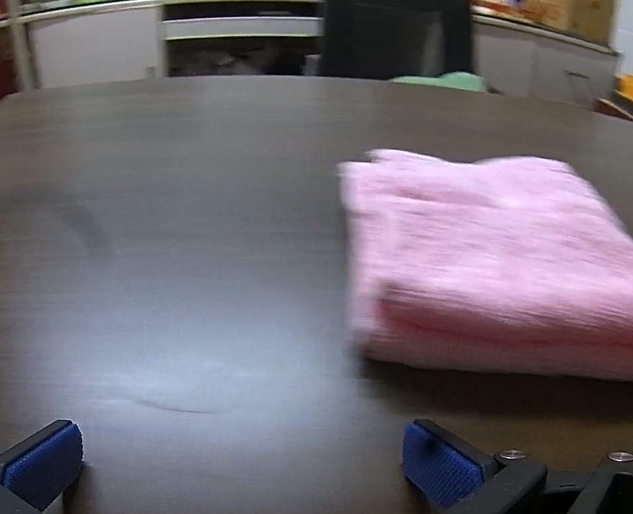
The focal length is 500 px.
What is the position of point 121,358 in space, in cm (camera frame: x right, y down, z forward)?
(-7.2, 3.7, 17.2)

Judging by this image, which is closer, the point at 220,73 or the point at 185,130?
the point at 185,130

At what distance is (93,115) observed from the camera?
42.5 cm

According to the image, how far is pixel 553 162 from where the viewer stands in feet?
0.985

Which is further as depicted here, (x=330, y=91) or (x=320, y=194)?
(x=330, y=91)

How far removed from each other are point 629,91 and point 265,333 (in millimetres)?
1532

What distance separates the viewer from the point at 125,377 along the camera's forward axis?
0.164 meters

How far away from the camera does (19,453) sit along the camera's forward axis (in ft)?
0.297

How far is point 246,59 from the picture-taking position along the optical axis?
5.269 ft

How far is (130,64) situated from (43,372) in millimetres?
1446

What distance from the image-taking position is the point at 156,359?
174 millimetres

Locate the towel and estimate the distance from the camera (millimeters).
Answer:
(507, 261), 202 millimeters

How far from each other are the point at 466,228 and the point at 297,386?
109 mm

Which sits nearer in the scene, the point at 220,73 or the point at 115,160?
the point at 115,160

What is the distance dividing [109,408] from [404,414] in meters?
0.100

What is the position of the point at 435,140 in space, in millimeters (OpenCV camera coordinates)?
(103, -100, 411)

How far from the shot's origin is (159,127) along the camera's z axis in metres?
0.392

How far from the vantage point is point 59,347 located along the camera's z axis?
0.568 feet
